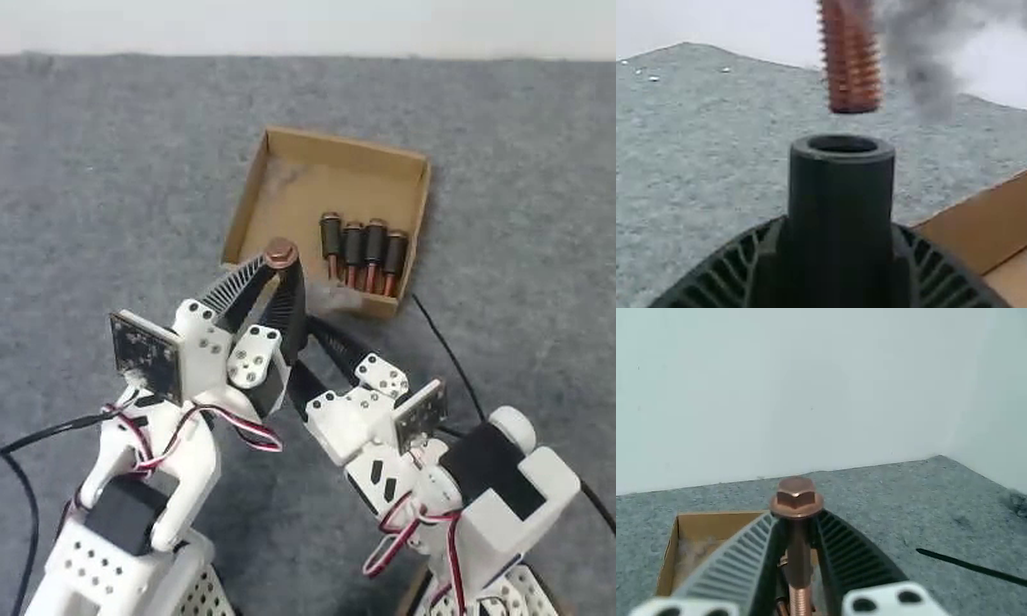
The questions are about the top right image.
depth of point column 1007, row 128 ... 0.480 metres
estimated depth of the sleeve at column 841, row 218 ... 0.113 metres
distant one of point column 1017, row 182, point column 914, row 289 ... point column 1017, row 182
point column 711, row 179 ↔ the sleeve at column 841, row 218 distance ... 0.317 metres
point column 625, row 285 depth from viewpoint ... 0.313 metres
